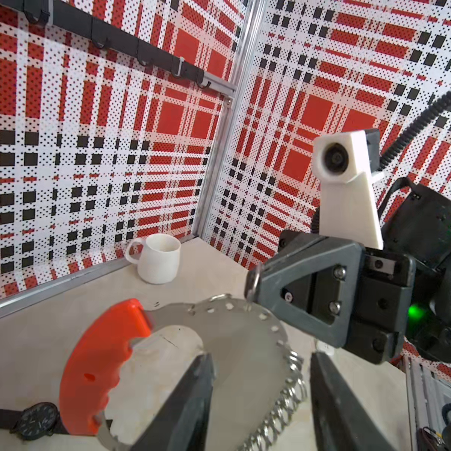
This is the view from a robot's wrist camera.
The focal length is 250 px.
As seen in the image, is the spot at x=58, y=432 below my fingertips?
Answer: Yes.
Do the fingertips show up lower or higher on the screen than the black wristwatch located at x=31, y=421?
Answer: Higher.
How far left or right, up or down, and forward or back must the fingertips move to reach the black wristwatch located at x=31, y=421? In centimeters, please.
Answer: Left: 29.2 centimeters; down: 27.1 centimeters; forward: 12.0 centimeters.
